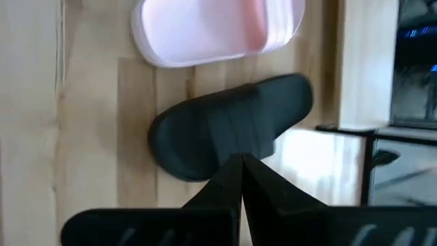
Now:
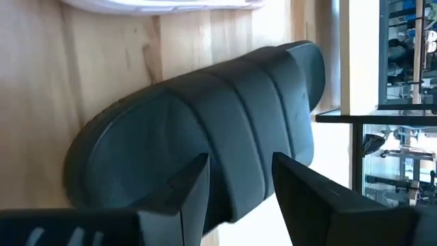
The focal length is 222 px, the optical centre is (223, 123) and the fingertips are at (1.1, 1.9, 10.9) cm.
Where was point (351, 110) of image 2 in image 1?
[340, 124]
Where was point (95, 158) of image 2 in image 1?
[160, 131]
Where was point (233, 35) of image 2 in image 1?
[241, 71]
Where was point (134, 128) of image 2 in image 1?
[177, 119]
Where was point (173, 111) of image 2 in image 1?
[195, 113]
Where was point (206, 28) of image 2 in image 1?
[223, 69]
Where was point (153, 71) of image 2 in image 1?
[191, 92]
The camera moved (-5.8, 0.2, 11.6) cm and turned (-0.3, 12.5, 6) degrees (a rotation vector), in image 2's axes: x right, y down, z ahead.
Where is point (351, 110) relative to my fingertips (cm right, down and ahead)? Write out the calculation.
Same point in image 1: (340, 124)
Lens distortion: small
Without the rotation = (340, 124) rotated by (0.3, -12.5, -6) degrees = (283, 114)
Parallax in x = 283 - 351 = -68 px
Pixels from centre = 283 - 223 = 60 px
Depth = (focal length · move right - pixels from centre · move ahead) / parallax = (222 · (-5.8) - 60 · 11.6) / (-68) = (-1287.6 - 696) / (-68) = -1983.6 / (-68) = 29.2 cm
Right of the camera = (x - centre x) · depth / focal length = (351 - 223) · 29.2 / 222 = 16.8 cm
Down from the camera = (y - centre y) · depth / focal length = (110 - 123) · 29.2 / 222 = -1.7 cm
Offset = (right, down, depth) - fingertips = (16.8, -1.7, 29.2) - (1.1, 1.9, 10.9) = (15.7, -3.6, 18.3) cm
Would the fingertips close on that exact spot? no
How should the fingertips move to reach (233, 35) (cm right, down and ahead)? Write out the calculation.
Same point in image 1: (241, 71)
Lens distortion: small
Without the rotation = (241, 71) rotated by (0.3, -12.5, -6) degrees = (187, 70)
Parallax in x = 187 - 233 = -46 px
Pixels from centre = 187 - 223 = -36 px
Depth = (focal length · move right - pixels from centre · move ahead) / parallax = (222 · (-5.8) - (-36) · 11.6) / (-46) = (-1287.6 - (-417.6)) / (-46) = -870 / (-46) = 18.9 cm
Right of the camera = (x - centre x) · depth / focal length = (233 - 223) · 18.9 / 222 = 0.9 cm
Down from the camera = (y - centre y) · depth / focal length = (35 - 123) · 18.9 / 222 = -7.5 cm
Offset = (right, down, depth) - fingertips = (0.9, -7.5, 18.9) - (1.1, 1.9, 10.9) = (-0.2, -9.4, 8.0) cm
Would the fingertips close on that exact spot? no
